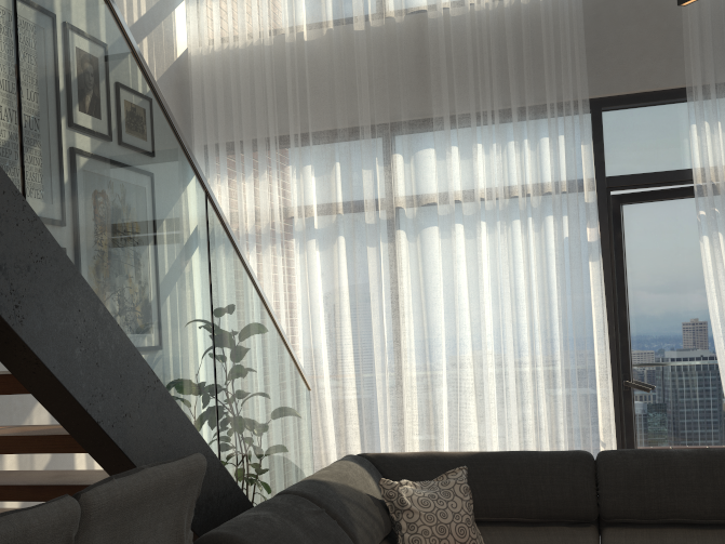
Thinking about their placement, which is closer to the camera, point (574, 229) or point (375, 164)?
point (574, 229)

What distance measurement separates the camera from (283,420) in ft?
12.1

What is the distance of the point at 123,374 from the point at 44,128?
0.63 metres

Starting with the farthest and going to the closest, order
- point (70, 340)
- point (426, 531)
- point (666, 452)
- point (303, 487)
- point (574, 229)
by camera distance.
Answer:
point (574, 229) > point (666, 452) > point (426, 531) > point (303, 487) > point (70, 340)

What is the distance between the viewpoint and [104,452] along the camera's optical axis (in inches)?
91.8

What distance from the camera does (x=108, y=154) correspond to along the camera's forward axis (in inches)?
96.8

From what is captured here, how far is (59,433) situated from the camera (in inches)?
99.0

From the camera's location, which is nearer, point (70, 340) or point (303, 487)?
point (70, 340)

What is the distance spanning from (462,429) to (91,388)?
353cm

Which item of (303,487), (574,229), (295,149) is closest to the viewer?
(303,487)

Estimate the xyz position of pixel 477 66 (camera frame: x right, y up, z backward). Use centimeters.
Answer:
(64, 116, -556)

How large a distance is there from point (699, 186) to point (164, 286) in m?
3.43

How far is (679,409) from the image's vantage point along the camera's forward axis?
18.1 ft

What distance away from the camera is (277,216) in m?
5.61

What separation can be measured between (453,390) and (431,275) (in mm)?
675

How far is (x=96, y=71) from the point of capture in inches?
95.7

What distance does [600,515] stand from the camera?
11.7ft

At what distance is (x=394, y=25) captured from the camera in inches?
222

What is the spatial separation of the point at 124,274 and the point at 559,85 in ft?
11.7

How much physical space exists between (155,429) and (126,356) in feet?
0.80

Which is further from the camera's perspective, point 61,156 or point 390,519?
point 390,519

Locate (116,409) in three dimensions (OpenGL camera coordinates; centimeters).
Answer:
(-60, -34, -230)

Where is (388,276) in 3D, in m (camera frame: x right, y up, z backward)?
(0.15, -0.03, -5.49)
